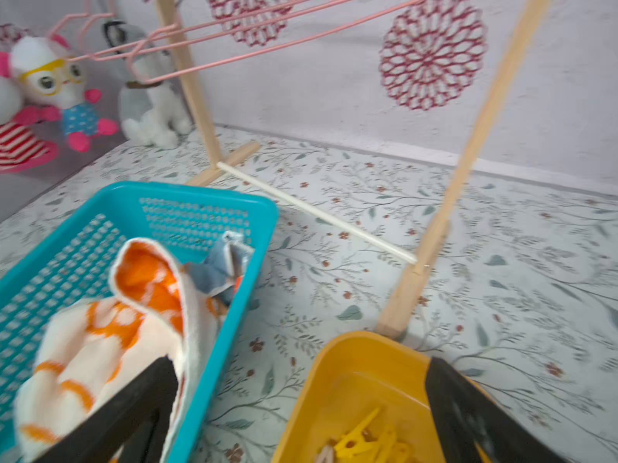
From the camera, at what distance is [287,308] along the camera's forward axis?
13.56 inches

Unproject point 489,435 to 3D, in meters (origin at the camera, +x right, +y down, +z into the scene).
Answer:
(0.045, 0.048, 0.068)

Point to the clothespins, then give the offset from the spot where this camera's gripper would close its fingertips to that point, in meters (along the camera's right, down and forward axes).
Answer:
(360, 447), offset (0.049, 0.135, 0.145)

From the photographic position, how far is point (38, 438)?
0.197 m

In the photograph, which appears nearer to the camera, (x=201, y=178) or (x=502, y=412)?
(x=502, y=412)

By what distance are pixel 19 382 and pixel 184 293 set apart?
22.3 cm

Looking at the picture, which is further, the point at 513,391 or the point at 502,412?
the point at 513,391

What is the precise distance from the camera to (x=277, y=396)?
28.1cm

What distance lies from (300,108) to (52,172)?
0.597m

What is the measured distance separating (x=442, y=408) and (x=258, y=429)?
0.237 metres

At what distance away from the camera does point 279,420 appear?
26.7cm

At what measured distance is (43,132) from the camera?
534 millimetres

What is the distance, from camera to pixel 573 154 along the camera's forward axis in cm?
48.3

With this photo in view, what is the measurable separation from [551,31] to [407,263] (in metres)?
0.392

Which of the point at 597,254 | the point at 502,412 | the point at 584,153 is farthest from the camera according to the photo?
the point at 584,153

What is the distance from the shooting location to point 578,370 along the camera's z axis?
0.949 feet

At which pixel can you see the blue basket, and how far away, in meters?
(190, 192), 0.344 meters

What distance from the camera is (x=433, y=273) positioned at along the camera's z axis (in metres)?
0.373

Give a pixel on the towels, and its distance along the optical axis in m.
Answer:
(106,341), 0.223 m

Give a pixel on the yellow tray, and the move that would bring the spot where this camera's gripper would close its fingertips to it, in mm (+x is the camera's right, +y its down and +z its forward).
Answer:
(354,361), offset (50, 79, 182)

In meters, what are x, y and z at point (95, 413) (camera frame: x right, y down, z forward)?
(-0.056, 0.044, 0.067)
